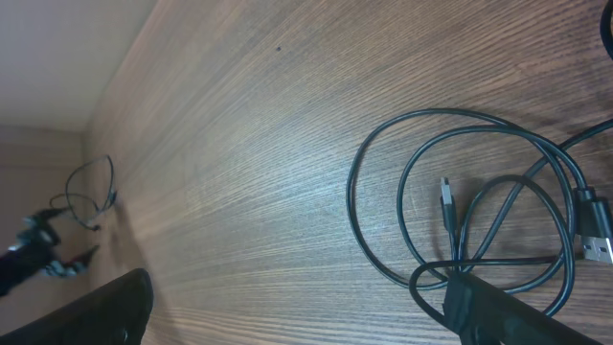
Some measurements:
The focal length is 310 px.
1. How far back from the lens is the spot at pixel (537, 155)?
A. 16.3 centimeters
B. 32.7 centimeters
A
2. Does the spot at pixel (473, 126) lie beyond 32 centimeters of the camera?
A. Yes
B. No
B
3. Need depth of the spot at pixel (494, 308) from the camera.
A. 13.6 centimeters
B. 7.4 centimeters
B
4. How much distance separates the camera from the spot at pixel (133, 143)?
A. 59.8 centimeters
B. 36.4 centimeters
A
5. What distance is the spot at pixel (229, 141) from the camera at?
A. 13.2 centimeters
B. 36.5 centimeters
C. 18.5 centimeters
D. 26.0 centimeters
B
